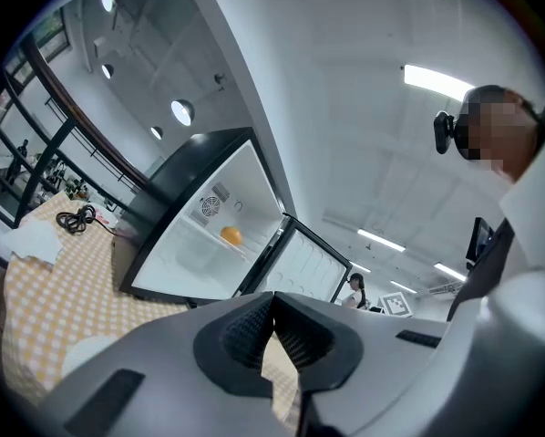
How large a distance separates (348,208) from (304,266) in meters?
3.794

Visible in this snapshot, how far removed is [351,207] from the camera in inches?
142.88

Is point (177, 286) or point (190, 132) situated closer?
point (177, 286)

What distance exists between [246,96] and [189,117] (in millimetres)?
1427

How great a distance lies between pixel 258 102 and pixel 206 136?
1.138 metres

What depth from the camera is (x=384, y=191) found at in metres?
2.636

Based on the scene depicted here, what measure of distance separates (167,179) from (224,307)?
0.382 metres

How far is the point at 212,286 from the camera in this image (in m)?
0.499

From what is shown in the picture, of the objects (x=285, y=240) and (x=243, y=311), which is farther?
(x=285, y=240)

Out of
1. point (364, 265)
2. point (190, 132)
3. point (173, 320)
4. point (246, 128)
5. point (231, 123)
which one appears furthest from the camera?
point (364, 265)

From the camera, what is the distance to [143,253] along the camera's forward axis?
0.662 ft

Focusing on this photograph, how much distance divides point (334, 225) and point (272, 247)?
15.363 ft

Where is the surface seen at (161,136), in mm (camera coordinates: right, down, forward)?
(-3474, -2627, 3296)

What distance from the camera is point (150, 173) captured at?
3.652 m

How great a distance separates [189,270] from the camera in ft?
1.578

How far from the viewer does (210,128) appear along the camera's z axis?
3076mm

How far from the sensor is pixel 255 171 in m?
0.412

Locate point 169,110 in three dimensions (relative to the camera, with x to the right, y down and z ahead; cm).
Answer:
(-274.1, -290.7, 262.5)

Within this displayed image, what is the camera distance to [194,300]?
13.65 inches

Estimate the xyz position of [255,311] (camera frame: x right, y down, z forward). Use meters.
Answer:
(-0.011, 0.060, 0.078)

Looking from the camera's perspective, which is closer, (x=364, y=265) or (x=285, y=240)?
(x=285, y=240)

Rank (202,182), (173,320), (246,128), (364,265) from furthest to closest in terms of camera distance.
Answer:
(364,265), (246,128), (202,182), (173,320)

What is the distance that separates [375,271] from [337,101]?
258.97 inches
